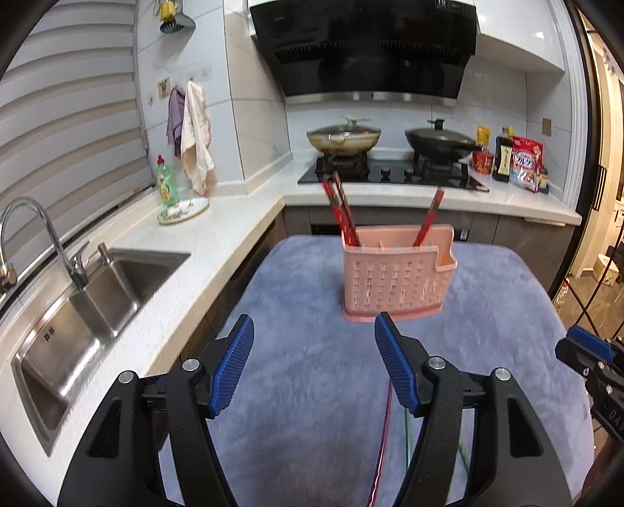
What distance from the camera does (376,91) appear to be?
94.4 cm

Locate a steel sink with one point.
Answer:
[98,296]

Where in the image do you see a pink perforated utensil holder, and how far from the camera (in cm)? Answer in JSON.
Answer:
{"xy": [396, 273], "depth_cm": 33.2}

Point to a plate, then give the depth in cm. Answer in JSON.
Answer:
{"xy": [183, 209], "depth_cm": 76.6}

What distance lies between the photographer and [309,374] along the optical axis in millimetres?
314

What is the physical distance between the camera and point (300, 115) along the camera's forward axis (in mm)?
1149

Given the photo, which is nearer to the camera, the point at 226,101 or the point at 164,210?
the point at 226,101

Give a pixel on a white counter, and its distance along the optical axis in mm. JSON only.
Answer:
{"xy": [218, 234], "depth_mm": 588}

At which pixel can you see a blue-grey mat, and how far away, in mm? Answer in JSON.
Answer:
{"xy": [312, 390], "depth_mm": 291}

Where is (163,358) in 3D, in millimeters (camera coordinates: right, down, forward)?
(-229, 162, 289)

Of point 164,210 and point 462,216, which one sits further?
point 164,210

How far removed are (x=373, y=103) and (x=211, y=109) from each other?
0.808m

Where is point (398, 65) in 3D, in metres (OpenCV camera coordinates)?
(0.387, -0.845, 0.785)

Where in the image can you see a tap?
(58, 245)

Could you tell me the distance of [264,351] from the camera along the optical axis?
35.2 cm

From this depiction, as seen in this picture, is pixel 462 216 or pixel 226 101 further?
pixel 462 216

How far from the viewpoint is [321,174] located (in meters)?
0.926

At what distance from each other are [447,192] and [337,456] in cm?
82.0

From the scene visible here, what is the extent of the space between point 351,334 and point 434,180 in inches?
29.01

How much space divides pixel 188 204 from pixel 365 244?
0.711 metres

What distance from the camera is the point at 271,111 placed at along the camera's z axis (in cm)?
96.2

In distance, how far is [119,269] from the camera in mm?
564

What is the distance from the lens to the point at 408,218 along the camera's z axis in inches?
29.91
